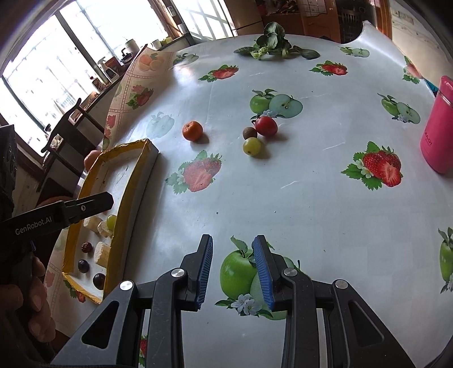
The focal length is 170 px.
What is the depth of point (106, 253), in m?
0.207
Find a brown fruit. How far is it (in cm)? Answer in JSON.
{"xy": [249, 132], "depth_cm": 23.4}
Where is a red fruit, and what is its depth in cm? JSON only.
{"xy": [265, 126], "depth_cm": 22.4}
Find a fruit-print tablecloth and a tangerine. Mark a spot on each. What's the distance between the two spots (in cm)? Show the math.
Fruit-print tablecloth: pixel (297, 198), depth ≈ 18.1 cm
Tangerine: pixel (192, 130), depth ≈ 27.1 cm
Gap across the image ≈ 17.6 cm
Depth gap = 27.1 − 18.1 = 9.0 cm
Total distance = √(gap across the image² + depth gap²) = √(17.6² + 9.0²) = 19.8 cm
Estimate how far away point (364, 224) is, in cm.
13.7
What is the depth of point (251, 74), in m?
0.310
